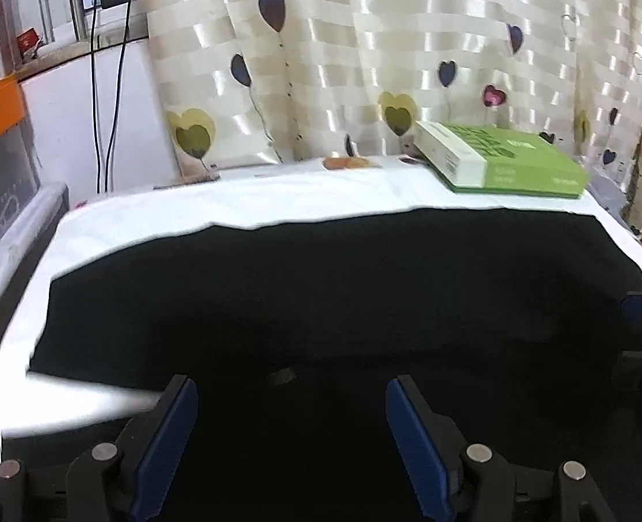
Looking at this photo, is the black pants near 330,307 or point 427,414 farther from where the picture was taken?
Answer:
The black pants near 330,307
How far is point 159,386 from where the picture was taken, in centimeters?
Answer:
19.1 centimeters
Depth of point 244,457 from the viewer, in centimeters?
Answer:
16.1 centimeters
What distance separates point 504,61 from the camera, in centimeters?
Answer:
46.7 centimeters
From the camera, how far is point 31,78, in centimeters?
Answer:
36.2 centimeters
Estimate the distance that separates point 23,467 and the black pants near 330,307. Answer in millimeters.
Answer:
205 millimeters
